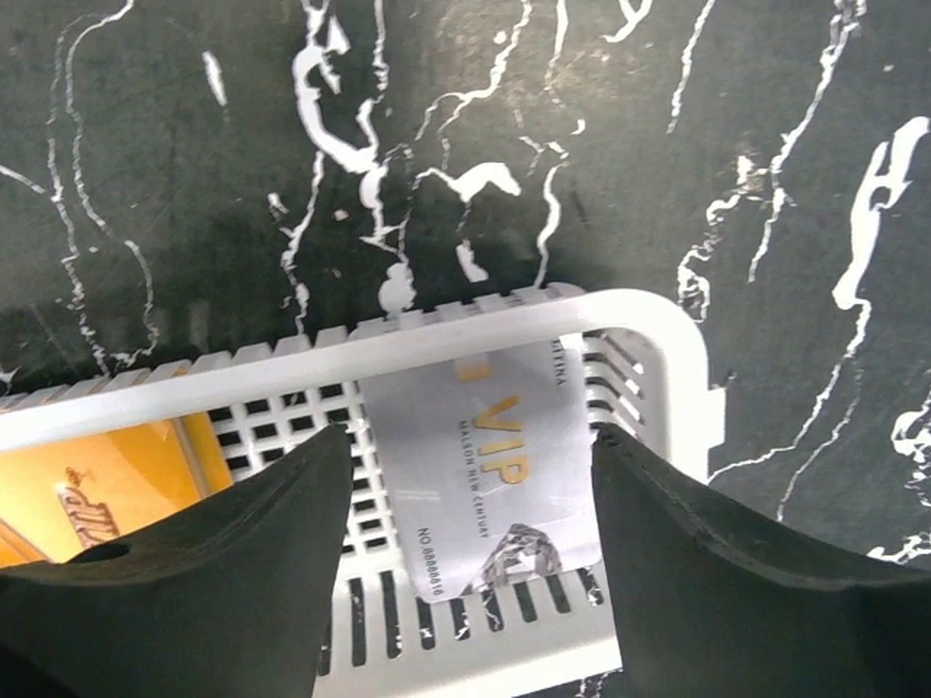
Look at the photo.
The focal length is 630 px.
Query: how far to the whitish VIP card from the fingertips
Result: 1.0 centimeters
